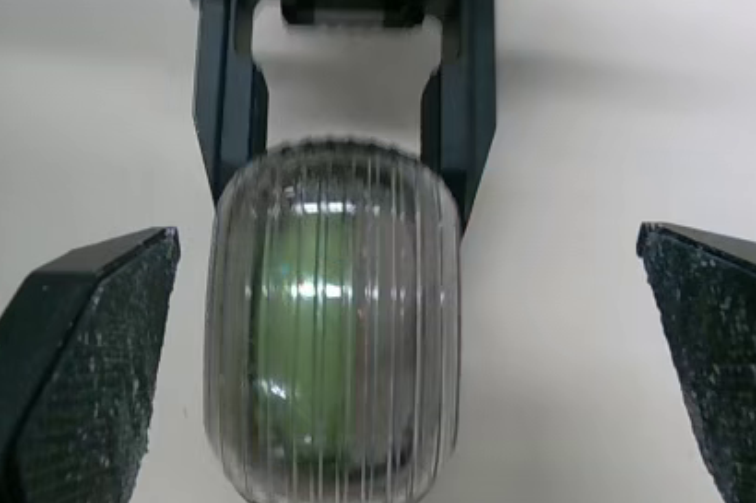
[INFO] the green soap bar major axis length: 4 cm
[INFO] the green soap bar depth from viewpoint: 12 cm
